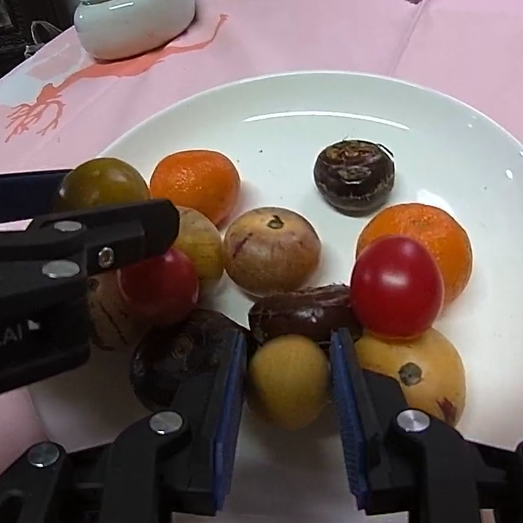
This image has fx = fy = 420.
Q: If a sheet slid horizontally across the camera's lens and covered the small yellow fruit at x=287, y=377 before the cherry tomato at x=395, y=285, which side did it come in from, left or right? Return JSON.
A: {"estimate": "left"}
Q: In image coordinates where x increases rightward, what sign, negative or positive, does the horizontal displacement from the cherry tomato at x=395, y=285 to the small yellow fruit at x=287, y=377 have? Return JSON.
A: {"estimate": "negative"}
